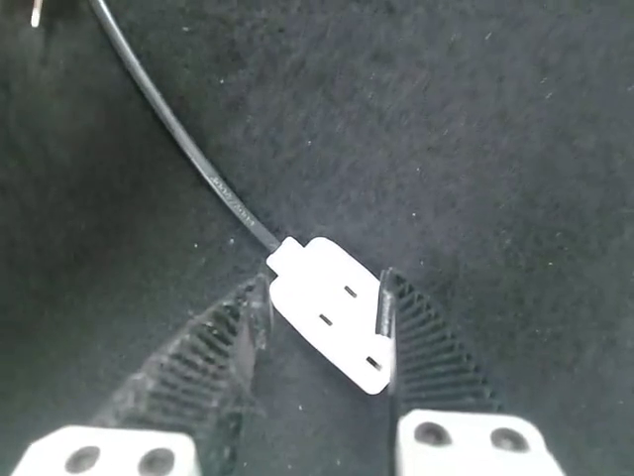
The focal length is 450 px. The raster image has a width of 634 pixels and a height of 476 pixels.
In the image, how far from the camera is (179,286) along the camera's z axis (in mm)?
151

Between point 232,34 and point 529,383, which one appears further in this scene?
point 529,383

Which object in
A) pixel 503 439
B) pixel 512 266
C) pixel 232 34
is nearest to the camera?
pixel 503 439

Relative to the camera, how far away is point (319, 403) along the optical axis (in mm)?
162

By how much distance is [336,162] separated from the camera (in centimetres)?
15.6

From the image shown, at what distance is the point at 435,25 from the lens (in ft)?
0.51

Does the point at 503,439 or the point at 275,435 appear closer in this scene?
the point at 503,439

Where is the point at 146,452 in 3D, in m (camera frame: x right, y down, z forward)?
(-0.026, 0.035, 0.072)

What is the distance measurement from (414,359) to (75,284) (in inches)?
4.37

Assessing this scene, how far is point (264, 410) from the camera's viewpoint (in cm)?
15.9

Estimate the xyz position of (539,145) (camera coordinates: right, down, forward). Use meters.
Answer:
(0.084, -0.032, 0.166)

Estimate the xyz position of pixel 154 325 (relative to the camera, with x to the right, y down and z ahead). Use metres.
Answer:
(-0.053, 0.032, 0.151)

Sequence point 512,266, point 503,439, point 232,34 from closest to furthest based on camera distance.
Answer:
point 503,439 < point 232,34 < point 512,266

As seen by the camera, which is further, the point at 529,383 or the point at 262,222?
the point at 529,383

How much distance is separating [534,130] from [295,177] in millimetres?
90

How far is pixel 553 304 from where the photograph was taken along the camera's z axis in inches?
6.81

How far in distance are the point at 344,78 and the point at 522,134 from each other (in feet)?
0.23

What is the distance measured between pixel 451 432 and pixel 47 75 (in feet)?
0.49

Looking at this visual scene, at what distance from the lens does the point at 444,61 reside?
15.8cm

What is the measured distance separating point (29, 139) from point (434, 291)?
14.4cm

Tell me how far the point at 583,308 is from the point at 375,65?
0.12 metres

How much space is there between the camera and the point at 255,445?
0.524 ft

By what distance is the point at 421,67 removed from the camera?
0.515ft
